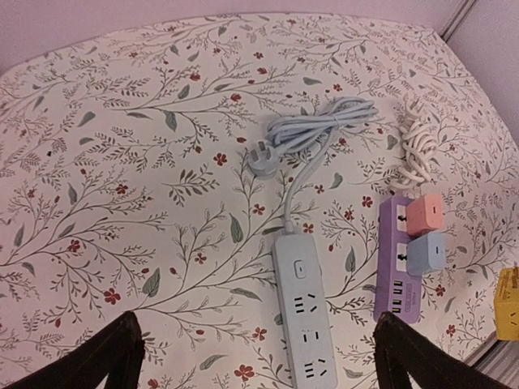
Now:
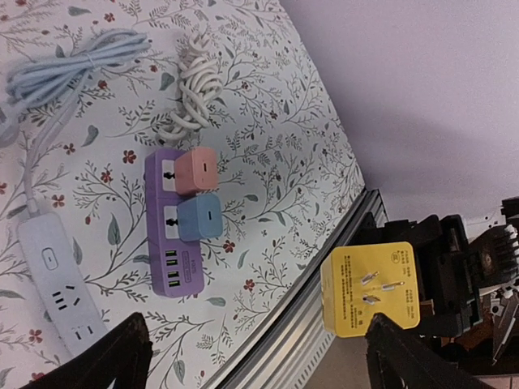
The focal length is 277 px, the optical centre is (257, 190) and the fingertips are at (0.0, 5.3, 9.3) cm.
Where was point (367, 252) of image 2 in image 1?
out of view
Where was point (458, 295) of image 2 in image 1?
out of view
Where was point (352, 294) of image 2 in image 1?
out of view
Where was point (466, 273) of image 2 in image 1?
out of view
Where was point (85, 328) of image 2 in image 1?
[313, 333]
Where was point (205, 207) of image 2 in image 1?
[434, 242]
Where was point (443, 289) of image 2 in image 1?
out of view
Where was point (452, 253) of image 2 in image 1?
out of view
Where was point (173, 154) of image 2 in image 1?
[405, 201]
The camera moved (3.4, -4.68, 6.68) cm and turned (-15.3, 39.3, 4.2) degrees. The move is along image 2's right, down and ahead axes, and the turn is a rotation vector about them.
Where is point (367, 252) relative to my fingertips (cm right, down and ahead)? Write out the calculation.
Match in image 1: out of view, so can't triangulate
Depth ≈ 17.0 cm
Right of the camera ≈ 7.3 cm
Down from the camera ≈ 4.1 cm
Offset = (right, down, depth) - fingertips = (7.3, 4.1, 17.0) - (0.0, 5.3, 9.3) = (7.3, -1.2, 7.7) cm
Between the fingers? no
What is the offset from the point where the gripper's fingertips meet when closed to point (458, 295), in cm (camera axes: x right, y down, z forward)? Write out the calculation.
Match in image 1: out of view, so can't triangulate
Depth ≈ 17.0 cm
Right of the camera ≈ 16.1 cm
Down from the camera ≈ 8.4 cm
Offset = (right, down, depth) - fingertips = (16.1, 8.4, 17.0) - (0.0, 5.3, 9.3) = (16.1, 3.1, 7.7) cm
Between the fingers? no
